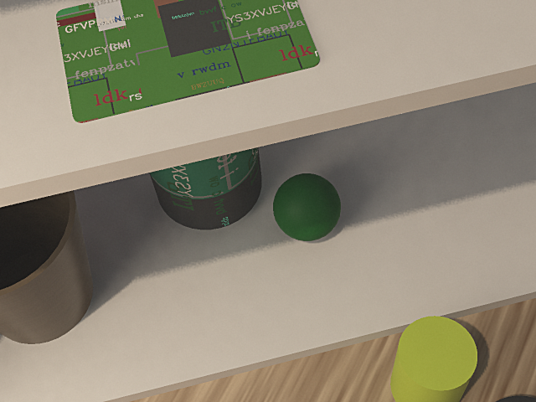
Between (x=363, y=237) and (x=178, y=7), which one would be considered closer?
(x=178, y=7)

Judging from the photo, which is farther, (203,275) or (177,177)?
(203,275)

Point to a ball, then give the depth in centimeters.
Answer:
(306, 207), 44.4 centimeters

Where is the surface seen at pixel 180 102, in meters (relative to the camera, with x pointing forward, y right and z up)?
(0.266, -0.029, 0.033)

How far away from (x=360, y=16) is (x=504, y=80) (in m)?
0.055

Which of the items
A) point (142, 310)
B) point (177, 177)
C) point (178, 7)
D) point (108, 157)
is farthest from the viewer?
point (142, 310)

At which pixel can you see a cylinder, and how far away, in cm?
(433, 361), 39.0 cm

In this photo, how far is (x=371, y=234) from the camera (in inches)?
18.69

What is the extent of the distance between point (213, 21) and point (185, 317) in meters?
0.216

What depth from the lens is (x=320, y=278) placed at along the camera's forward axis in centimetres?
46.1

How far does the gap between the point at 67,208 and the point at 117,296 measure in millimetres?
68

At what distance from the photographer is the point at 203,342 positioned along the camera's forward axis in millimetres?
445

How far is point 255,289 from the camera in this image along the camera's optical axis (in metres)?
0.460

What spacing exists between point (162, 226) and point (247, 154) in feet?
0.273

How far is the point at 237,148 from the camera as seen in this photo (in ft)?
0.870

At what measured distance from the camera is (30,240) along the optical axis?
0.470 meters

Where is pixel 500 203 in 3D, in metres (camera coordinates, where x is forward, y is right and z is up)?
(0.481, 0.141, -0.001)

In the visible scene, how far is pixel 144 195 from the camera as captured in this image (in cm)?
49.8

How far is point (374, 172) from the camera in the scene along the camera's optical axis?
0.497 metres
